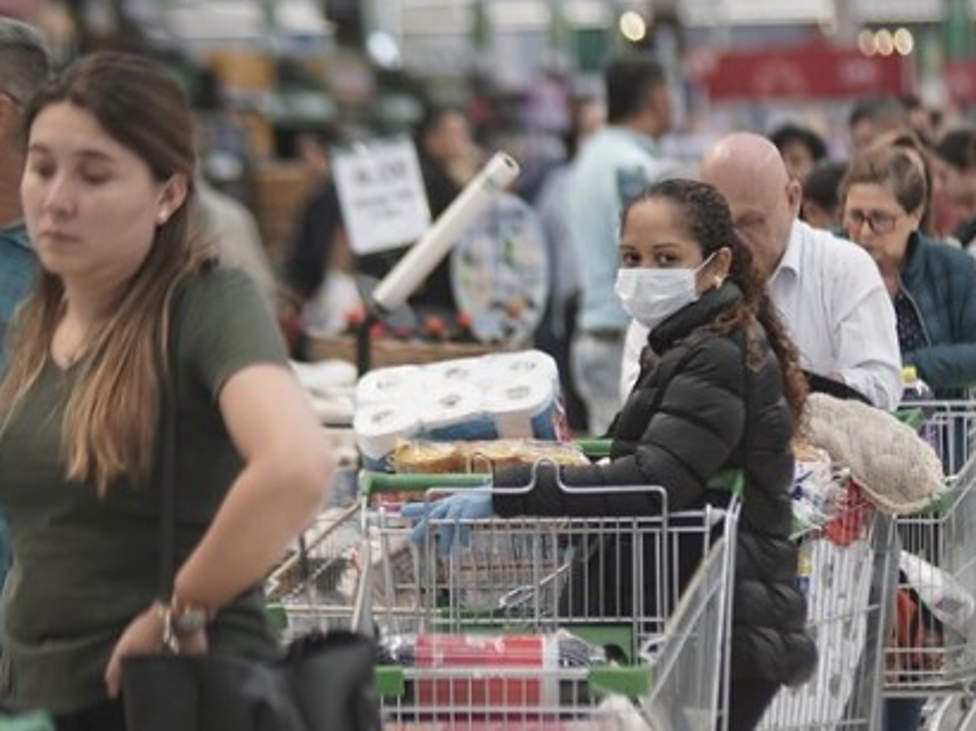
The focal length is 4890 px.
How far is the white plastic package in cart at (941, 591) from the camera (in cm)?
1118.7
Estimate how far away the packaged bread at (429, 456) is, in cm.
901.7
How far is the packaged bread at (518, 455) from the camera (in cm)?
888.8
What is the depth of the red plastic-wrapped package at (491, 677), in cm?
725.6
